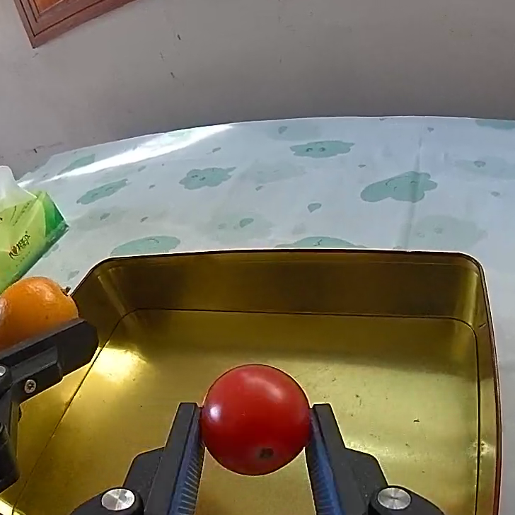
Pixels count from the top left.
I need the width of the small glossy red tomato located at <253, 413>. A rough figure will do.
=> 3 cm.
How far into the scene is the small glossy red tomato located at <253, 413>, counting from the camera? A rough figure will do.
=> 11 cm.
